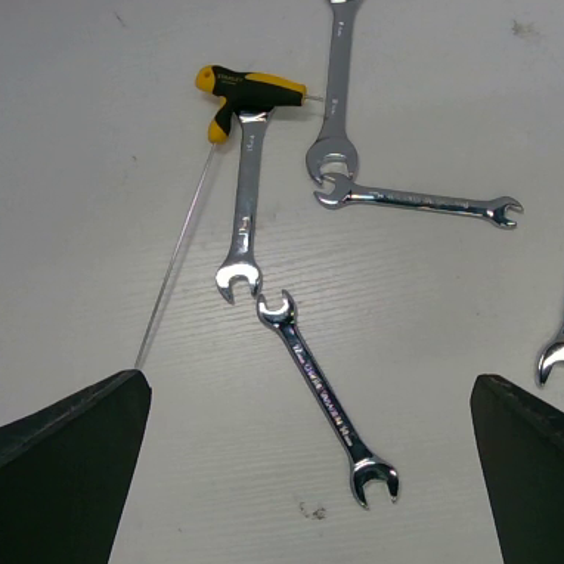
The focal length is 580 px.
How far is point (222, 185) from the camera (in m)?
0.389
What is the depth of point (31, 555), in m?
0.093
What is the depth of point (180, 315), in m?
0.372
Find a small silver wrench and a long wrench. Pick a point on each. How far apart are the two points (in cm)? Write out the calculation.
Small silver wrench: at (350, 192), depth ≈ 38.2 cm
Long wrench: at (238, 266), depth ≈ 37.6 cm
Gap across the image ≈ 8.8 cm
Depth gap = 38.2 − 37.6 = 0.6 cm
Distance = √(gap across the image² + depth gap²) = √(8.8² + 0.6²) = 8.8 cm
